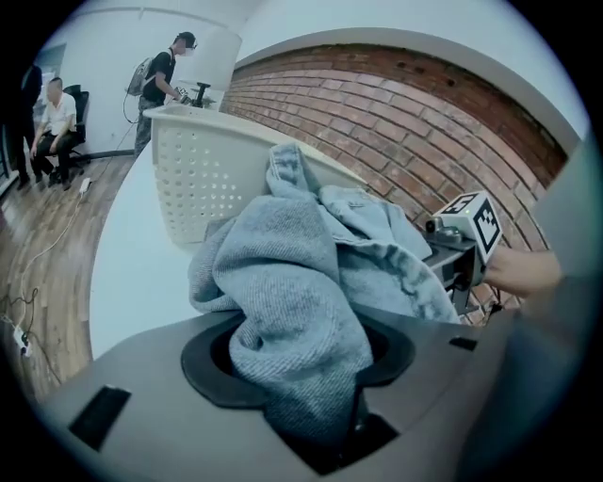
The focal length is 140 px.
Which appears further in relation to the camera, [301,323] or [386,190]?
[386,190]

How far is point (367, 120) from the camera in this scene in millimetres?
403

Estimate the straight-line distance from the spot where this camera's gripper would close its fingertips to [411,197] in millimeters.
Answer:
460

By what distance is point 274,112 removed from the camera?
28.50 inches

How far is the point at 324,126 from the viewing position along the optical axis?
1.728ft

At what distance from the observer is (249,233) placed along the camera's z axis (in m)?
0.087

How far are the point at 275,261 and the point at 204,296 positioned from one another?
60 mm

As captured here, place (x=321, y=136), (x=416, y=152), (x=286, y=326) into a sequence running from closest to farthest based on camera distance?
(x=286, y=326)
(x=416, y=152)
(x=321, y=136)

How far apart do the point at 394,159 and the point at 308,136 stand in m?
0.410

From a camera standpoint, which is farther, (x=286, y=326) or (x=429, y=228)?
(x=429, y=228)

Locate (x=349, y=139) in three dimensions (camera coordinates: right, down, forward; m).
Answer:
(0.189, -0.380, 0.469)

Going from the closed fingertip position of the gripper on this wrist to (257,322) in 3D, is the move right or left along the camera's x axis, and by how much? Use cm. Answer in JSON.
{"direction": "left", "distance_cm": 3.0}

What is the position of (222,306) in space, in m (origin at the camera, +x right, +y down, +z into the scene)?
(-0.049, 0.044, 0.079)

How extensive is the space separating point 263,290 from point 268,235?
1.30 inches

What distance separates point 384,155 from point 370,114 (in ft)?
0.585

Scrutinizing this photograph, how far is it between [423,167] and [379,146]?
0.163 meters

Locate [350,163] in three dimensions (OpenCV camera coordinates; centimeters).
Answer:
(19.2, -28.2, 48.3)

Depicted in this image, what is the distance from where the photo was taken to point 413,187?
1.173 ft

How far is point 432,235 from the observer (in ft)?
0.519

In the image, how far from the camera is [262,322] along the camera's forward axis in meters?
0.066

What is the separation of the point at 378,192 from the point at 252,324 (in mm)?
511

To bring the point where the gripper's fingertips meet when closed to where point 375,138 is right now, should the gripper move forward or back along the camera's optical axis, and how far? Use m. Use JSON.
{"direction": "forward", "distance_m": 0.293}

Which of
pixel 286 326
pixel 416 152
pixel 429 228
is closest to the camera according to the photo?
pixel 286 326

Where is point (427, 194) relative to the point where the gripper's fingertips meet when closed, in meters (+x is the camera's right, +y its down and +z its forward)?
(0.372, -0.184, 0.221)

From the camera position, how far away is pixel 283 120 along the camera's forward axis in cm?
68.4

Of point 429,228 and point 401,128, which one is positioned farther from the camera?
point 401,128

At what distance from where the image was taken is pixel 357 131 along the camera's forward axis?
1.440 feet
